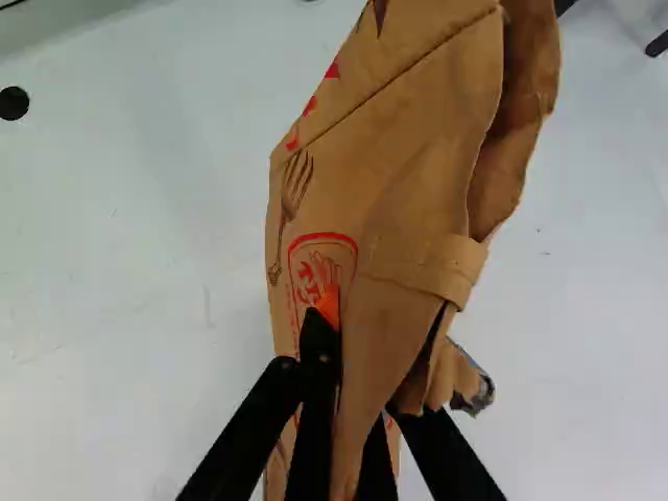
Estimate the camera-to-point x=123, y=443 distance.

49 cm.

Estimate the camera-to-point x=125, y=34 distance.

51 cm.

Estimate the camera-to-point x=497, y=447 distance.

61 cm.

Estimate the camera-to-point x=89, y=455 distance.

48 cm.

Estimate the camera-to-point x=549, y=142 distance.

65 cm.

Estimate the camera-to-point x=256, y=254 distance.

54 cm.

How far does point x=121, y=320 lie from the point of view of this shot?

50 cm.

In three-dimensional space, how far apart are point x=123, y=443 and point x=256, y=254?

47 cm.

